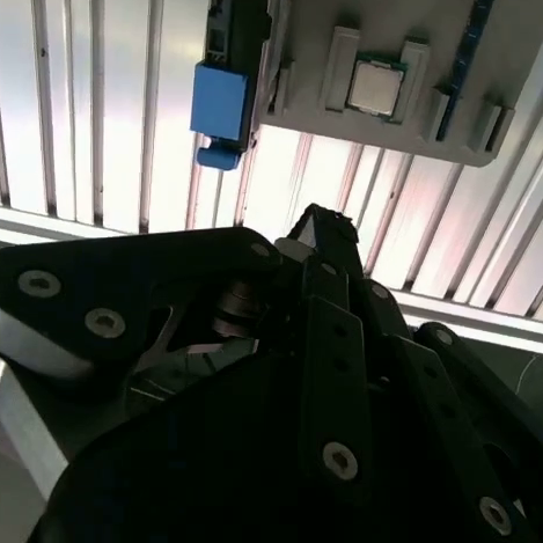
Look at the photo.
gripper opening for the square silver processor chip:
0.032 m.
